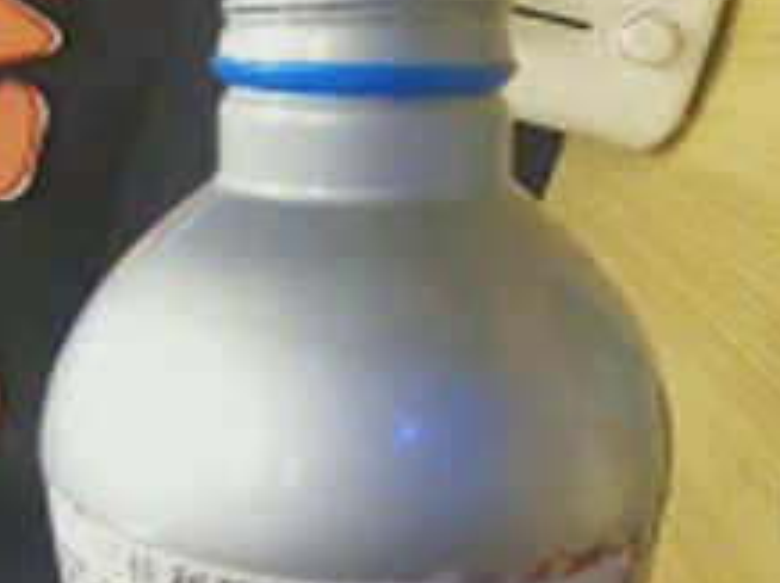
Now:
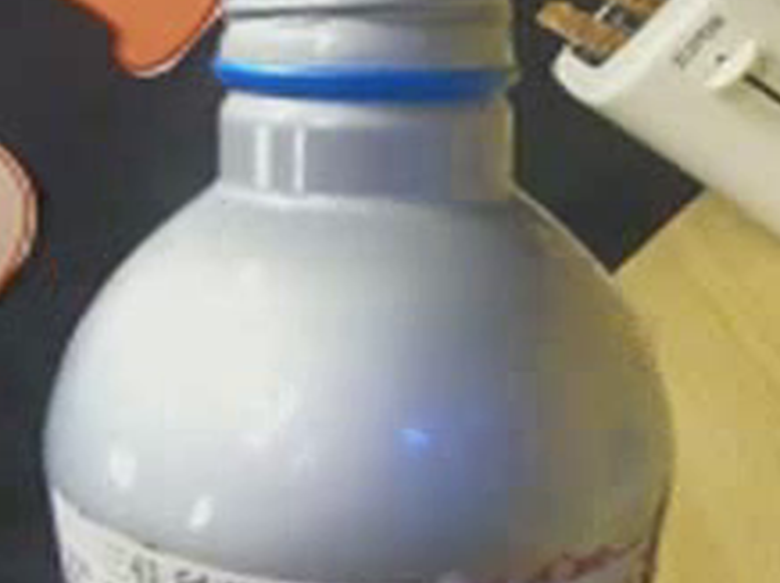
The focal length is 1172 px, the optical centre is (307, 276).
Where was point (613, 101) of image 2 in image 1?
hidden
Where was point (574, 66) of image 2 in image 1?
hidden
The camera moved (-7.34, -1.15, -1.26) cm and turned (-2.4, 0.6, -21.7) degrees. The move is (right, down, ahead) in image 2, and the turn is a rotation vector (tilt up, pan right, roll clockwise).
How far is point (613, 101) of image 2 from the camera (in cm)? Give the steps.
Match in image 1: hidden, so can't triangulate
Depth ~ 55.3 cm
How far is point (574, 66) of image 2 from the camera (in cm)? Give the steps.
Match in image 1: hidden, so can't triangulate
Depth ~ 62.9 cm
